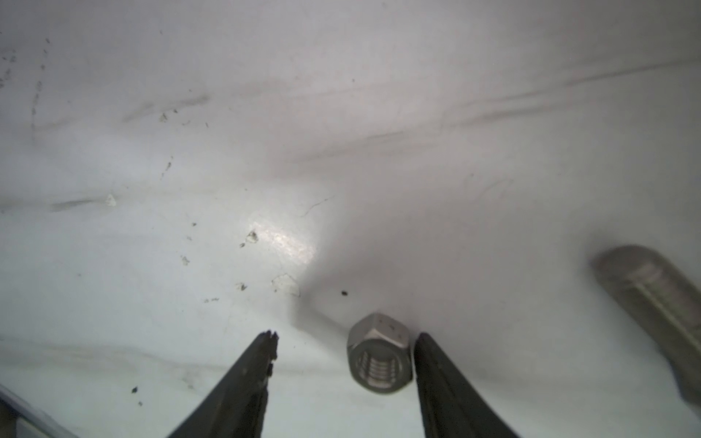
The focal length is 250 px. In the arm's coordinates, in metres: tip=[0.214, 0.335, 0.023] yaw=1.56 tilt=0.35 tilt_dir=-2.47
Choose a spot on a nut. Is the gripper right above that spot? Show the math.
Nut: at (378, 338)
Where the gripper would land: (344, 333)
Error right in the picture ≈ 0.015 m
Error up in the picture ≈ 0.006 m (as if seen from straight overhead; perspective puts the point's pixel below the landing spot)
Picture right, in the arm's axes = (cos(yaw), sin(yaw)) = (cos(1.56), sin(1.56)) = (0.011, 1.000)
Picture up, in the arm's axes = (-sin(yaw), cos(yaw)) = (-1.000, 0.011)
Move = error right × picture right + error up × picture up = 0.015 × (0.011, 1.000) + 0.006 × (-1.000, 0.011) = (-0.006, 0.015) m
New position = tip + move = (0.214, 0.335) + (-0.006, 0.015) = (0.208, 0.350) m
Length of the move = √((-0.006)² + 0.015²) = 0.016 m
Lined up (within 0.02 m)? 0.016 < 0.02, so yes
